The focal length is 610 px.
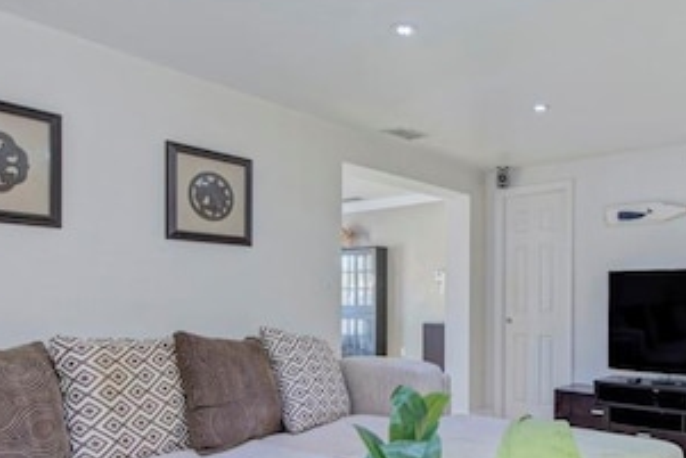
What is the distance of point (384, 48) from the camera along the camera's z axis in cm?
278

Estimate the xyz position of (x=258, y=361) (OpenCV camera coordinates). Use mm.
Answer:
(-358, 613, 2792)

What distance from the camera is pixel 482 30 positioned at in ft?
8.26

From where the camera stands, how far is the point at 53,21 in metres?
2.79

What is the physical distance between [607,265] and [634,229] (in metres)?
0.34

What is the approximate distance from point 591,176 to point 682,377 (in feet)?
5.40

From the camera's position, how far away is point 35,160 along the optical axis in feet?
9.01

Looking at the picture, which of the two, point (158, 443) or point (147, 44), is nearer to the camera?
point (158, 443)

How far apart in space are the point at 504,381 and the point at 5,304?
365 cm

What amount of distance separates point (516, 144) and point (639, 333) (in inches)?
61.9

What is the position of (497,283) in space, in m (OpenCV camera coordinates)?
(1.34, 0.48, 5.01)

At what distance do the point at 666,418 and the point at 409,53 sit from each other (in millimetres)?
2719

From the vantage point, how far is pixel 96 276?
113 inches

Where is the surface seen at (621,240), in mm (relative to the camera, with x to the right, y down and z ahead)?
(2077, 88, 4257)

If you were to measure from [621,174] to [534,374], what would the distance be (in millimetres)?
1719

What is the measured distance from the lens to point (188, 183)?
3.22 metres

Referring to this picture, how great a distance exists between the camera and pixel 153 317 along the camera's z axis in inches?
120

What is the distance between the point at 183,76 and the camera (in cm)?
327

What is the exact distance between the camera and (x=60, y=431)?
2183 mm

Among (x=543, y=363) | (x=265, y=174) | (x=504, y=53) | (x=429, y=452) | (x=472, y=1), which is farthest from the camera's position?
(x=543, y=363)

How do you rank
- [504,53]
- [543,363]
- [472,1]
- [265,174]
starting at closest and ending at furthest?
[472,1]
[504,53]
[265,174]
[543,363]

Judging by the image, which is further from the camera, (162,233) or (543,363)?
(543,363)

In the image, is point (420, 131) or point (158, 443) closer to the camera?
point (158, 443)
